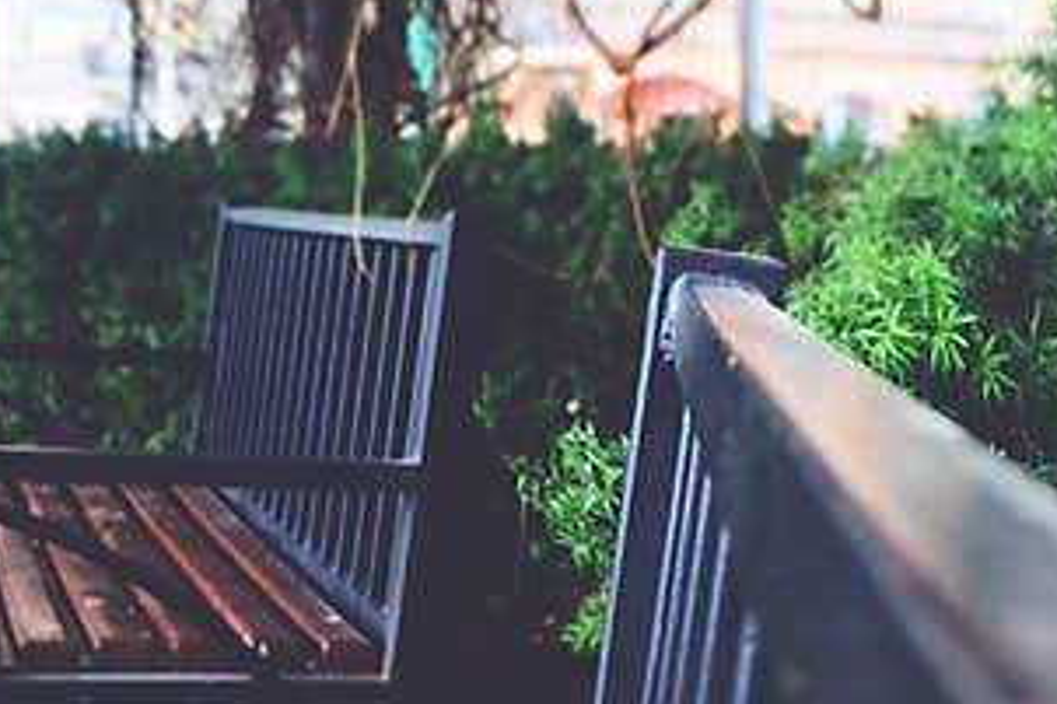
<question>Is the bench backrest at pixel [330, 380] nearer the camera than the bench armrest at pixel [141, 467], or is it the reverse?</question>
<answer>The bench armrest.</answer>
